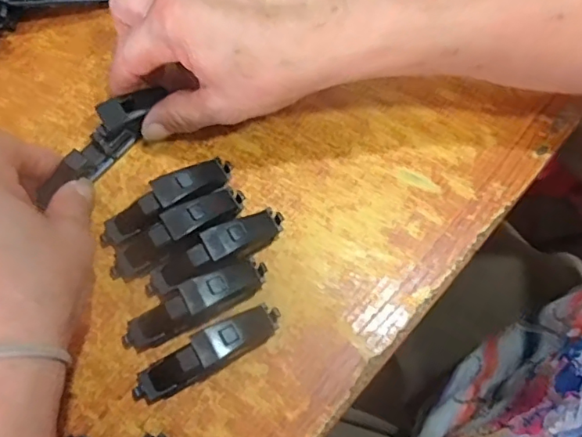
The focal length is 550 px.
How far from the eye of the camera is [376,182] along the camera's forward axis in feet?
1.08

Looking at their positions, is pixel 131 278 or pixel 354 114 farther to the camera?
pixel 354 114

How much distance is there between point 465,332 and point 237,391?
26.2 cm

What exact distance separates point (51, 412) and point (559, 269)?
0.42 metres

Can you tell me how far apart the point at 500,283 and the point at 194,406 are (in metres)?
0.30

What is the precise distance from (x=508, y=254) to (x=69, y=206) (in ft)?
1.18

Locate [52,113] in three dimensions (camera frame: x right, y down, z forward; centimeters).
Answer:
(-15.0, -6.6, 33.7)

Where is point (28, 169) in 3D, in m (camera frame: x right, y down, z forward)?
(-0.145, -0.027, 0.295)

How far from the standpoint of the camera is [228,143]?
332 mm

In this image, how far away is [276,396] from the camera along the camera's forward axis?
28.4 centimetres

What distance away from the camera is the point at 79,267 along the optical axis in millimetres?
250

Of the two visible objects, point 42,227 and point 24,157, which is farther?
point 24,157

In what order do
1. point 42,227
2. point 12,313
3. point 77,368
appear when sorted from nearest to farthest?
point 12,313
point 42,227
point 77,368

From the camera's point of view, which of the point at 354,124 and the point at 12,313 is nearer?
the point at 12,313

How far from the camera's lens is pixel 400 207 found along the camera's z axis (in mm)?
323

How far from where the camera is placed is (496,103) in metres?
0.35

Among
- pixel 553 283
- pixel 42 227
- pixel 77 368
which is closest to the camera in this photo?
pixel 42 227

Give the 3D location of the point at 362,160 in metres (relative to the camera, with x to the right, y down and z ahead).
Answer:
(0.043, -0.035, 0.333)

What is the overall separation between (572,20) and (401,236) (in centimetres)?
13.6

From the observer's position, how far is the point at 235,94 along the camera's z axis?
0.27 m

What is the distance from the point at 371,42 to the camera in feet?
0.86

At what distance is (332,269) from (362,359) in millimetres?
51

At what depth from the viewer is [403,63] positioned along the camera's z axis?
270 mm
